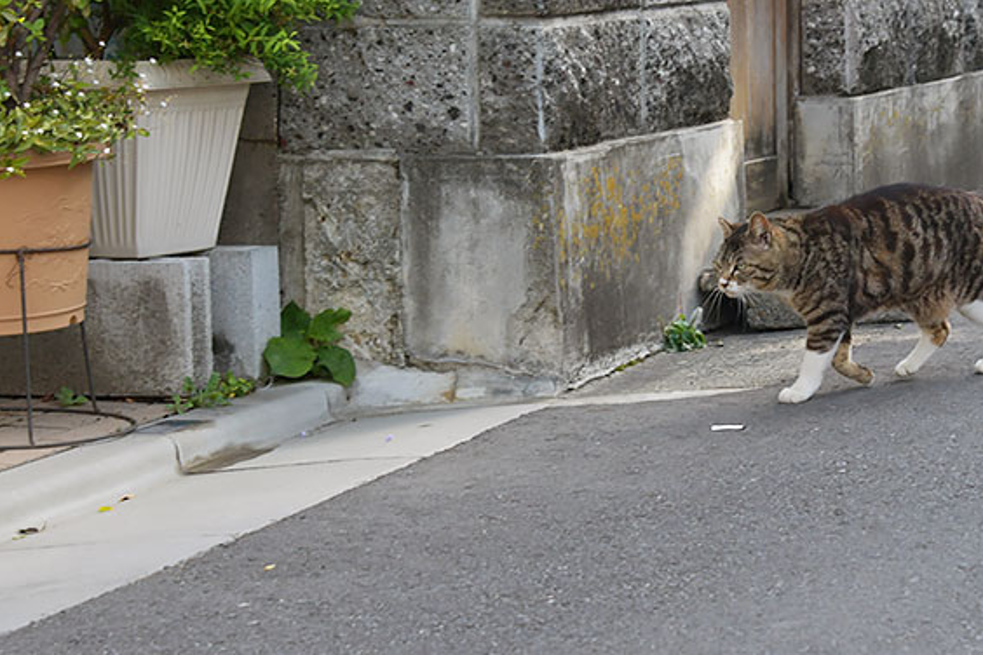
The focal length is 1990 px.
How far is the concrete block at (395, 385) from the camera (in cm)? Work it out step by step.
Edges: (348, 389), (456, 385)
Actual size ≈ 38.9 cm
Size in the image = √((456 − 348)² + (389 − 385)²) = 108 px
Distance = focal length × actual size ÷ size in the image = 1990 × 38.9 ÷ 108 = 716.8 cm
